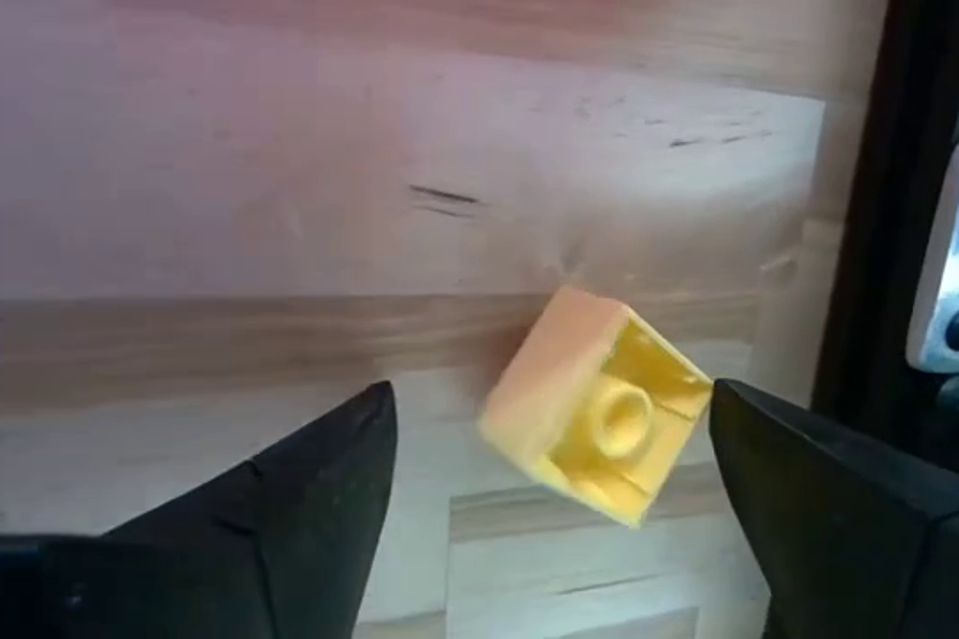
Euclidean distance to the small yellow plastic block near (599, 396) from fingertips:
0.014 m
